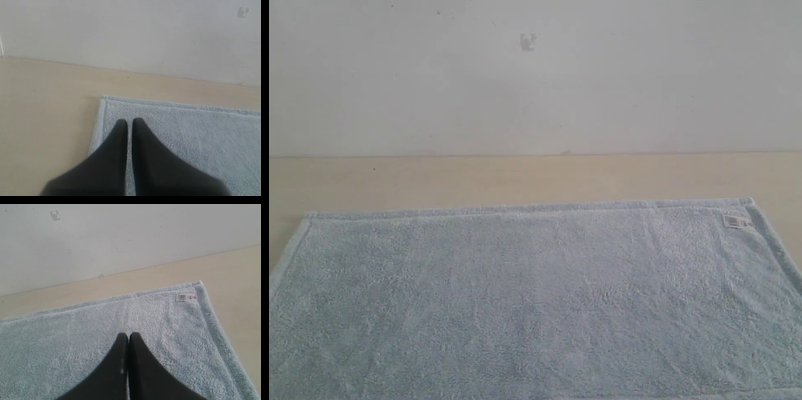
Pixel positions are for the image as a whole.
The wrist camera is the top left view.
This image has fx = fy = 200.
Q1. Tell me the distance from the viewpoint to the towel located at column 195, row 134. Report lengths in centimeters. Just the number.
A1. 43.6

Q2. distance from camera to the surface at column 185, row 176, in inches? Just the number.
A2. 2.4

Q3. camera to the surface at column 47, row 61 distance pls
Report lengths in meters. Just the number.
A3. 0.696

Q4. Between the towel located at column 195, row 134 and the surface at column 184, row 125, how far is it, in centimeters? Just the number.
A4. 3.3

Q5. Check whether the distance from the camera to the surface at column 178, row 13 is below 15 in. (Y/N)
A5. N

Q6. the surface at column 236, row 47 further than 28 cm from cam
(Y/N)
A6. Y

